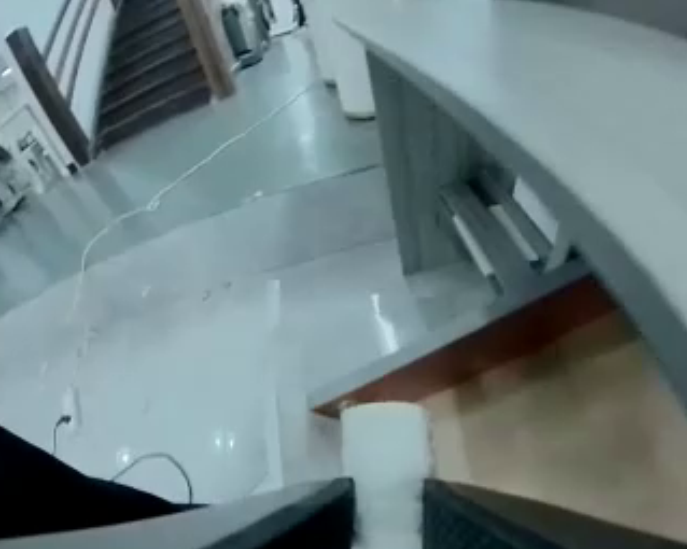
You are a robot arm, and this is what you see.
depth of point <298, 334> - 99.3cm
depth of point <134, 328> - 116.6cm
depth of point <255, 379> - 90.4cm
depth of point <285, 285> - 115.6cm
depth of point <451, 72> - 13.2cm
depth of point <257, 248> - 115.5cm
